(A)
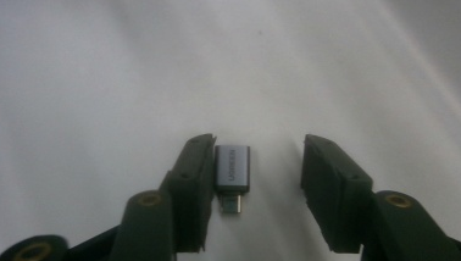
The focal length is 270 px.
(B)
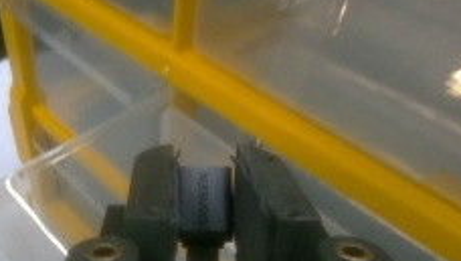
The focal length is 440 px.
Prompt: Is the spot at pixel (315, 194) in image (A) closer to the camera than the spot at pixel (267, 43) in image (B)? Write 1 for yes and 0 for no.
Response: 1

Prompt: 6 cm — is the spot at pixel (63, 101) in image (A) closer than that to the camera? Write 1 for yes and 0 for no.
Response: 0

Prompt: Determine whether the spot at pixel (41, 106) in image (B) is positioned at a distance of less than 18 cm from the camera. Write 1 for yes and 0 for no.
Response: 0

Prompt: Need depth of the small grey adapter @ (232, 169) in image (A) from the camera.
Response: approximately 10.8 cm

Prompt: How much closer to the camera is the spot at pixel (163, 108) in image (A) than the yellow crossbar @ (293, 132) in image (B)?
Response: 2.2 cm

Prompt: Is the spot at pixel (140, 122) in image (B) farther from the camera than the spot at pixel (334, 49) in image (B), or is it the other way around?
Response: the spot at pixel (140, 122) in image (B)

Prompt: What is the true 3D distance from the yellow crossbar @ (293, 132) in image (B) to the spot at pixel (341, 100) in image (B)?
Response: approximately 1.7 cm

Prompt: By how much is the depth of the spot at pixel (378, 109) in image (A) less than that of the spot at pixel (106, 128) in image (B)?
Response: 3.3 cm

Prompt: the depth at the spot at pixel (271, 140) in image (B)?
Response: approximately 15.0 cm

